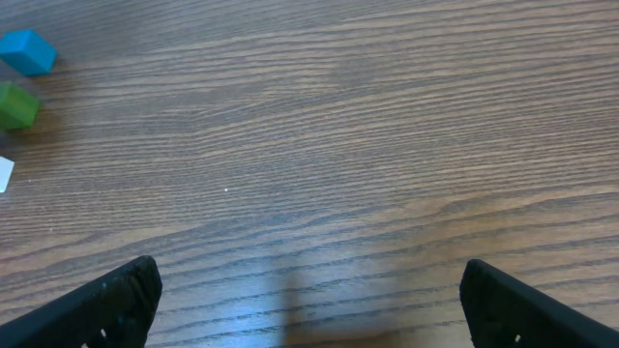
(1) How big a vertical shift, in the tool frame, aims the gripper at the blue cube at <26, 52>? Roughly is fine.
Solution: 4 cm up
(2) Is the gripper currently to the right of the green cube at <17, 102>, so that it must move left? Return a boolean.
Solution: true
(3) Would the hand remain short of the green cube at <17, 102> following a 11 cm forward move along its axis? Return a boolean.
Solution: true
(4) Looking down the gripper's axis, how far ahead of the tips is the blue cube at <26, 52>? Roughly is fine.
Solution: about 21 cm
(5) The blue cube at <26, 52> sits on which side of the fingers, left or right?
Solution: left
